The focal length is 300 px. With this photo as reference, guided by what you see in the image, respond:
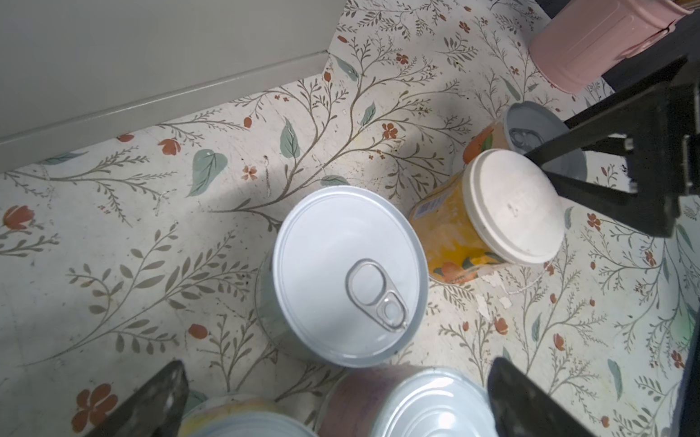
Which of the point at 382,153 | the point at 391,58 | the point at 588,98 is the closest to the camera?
the point at 382,153

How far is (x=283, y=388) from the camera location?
0.545 ft

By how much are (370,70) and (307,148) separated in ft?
0.358

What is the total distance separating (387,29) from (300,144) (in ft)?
0.573

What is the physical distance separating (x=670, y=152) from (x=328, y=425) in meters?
0.198

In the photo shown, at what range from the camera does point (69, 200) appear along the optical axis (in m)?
0.154

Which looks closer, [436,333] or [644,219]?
[644,219]

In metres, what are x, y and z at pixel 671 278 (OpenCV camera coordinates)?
(0.340, 0.058, 0.342)

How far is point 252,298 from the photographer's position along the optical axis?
175 mm

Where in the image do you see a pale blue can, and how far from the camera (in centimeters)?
(348, 278), 13.6 centimeters

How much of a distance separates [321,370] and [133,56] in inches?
7.11

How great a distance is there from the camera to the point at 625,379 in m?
0.266

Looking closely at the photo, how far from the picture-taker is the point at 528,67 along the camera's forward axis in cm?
38.9

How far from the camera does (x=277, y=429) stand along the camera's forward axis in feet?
0.350

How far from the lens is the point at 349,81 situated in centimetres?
26.1

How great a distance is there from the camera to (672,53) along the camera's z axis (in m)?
0.444

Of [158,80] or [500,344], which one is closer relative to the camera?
[158,80]

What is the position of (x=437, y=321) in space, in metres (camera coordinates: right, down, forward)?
(0.060, 0.065, 0.216)
